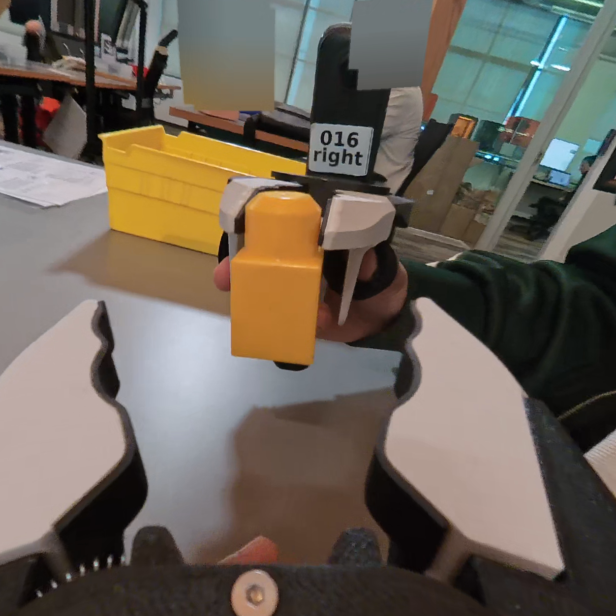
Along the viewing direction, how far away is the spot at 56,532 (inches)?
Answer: ~2.2 inches
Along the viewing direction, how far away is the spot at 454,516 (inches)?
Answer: ~2.5 inches
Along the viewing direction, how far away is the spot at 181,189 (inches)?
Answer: ~16.8 inches
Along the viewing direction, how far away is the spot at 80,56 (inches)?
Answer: ~123.6 inches
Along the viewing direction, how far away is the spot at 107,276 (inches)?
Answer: ~14.0 inches
